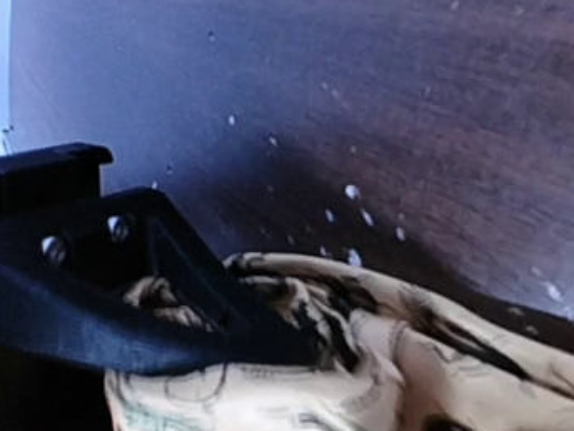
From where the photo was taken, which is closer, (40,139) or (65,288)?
(65,288)

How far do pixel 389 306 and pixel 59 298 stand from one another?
67mm

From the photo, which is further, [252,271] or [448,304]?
[252,271]

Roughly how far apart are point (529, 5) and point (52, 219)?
116mm

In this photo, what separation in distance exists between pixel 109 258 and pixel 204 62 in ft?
0.227

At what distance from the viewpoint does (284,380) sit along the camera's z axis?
0.333 ft

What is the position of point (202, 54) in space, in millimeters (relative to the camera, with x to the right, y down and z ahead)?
(-27, -50, 173)

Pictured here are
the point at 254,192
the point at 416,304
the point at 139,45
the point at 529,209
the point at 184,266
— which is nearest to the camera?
the point at 529,209

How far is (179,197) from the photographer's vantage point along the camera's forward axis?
0.203m

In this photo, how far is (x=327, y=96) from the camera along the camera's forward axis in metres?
0.124

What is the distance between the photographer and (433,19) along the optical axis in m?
0.096

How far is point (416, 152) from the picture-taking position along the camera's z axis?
0.343ft

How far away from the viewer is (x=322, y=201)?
13.1 centimetres

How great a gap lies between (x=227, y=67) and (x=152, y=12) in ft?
0.221

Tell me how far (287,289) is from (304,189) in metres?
0.024

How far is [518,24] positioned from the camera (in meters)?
0.081

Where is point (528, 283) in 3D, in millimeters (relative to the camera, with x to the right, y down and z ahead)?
(40, 12, 88)

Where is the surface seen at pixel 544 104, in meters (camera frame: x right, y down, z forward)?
(0.040, -0.017, 0.080)

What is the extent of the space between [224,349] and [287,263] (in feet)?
0.113

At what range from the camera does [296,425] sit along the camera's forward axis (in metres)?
0.100

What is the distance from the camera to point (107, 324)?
0.352ft

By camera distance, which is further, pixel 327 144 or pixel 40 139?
pixel 40 139

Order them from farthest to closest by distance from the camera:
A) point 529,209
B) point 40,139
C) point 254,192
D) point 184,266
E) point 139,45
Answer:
1. point 40,139
2. point 139,45
3. point 254,192
4. point 184,266
5. point 529,209
